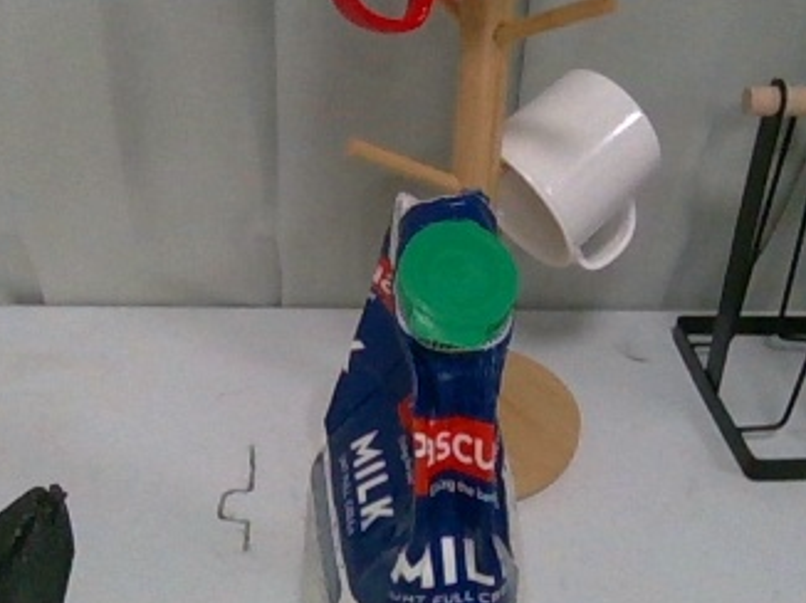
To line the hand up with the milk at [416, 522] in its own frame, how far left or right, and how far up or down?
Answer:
right 5 mm, then down 112 mm
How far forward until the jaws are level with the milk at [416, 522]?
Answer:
approximately 115 mm
